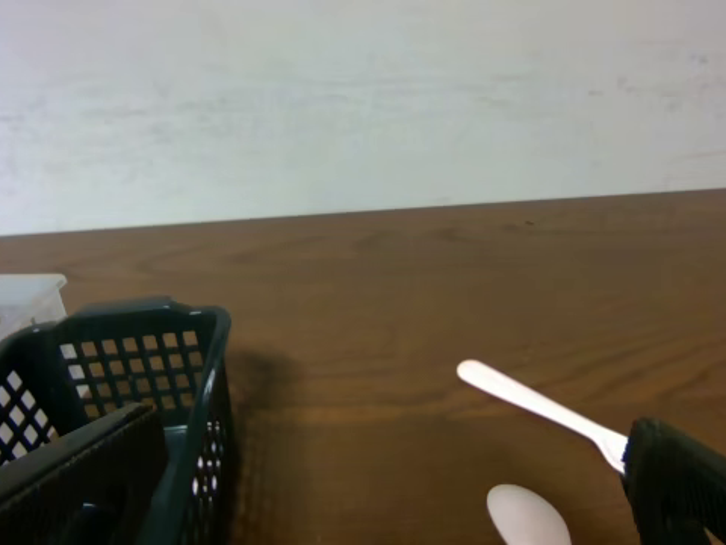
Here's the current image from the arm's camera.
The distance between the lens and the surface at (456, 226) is 58 cm.
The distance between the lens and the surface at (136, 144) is 58 cm.
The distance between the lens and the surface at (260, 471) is 30 cm.
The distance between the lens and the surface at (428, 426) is 32 cm.
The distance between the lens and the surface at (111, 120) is 57 cm.
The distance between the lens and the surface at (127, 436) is 9 cm.
